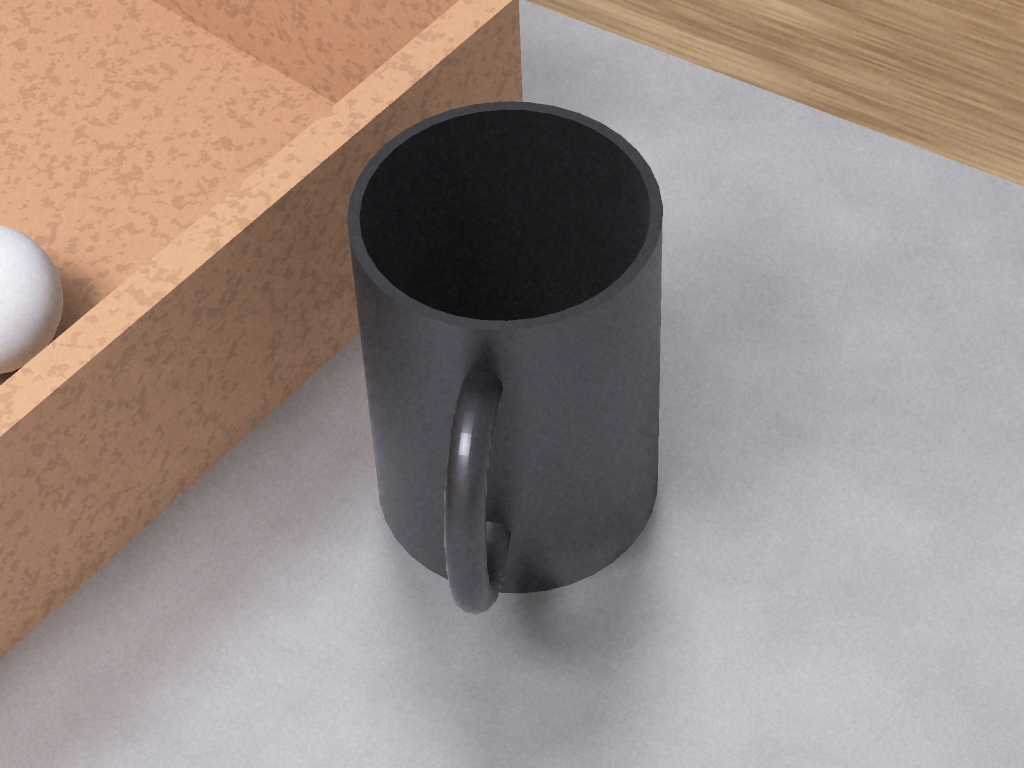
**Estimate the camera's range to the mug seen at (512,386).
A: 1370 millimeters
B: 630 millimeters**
B: 630 millimeters

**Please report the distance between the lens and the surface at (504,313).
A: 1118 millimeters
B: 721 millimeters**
B: 721 millimeters

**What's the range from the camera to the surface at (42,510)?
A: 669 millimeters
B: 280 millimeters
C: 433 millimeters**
A: 669 millimeters

